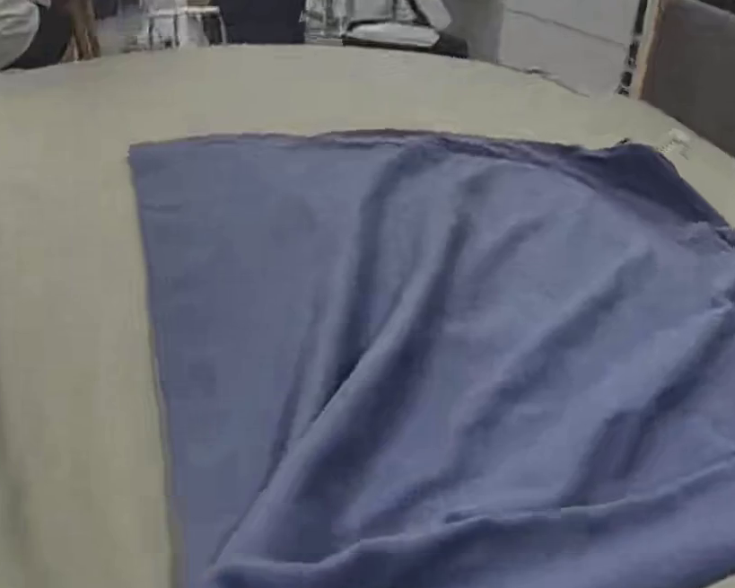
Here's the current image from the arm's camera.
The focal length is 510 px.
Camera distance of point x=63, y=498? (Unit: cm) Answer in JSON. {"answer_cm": 14.7}
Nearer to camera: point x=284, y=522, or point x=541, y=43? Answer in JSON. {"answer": "point x=284, y=522"}
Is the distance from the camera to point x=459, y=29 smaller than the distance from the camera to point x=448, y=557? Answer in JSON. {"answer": false}
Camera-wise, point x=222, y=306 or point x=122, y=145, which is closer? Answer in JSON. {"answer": "point x=222, y=306"}
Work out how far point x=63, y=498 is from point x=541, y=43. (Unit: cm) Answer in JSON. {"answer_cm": 367.0}
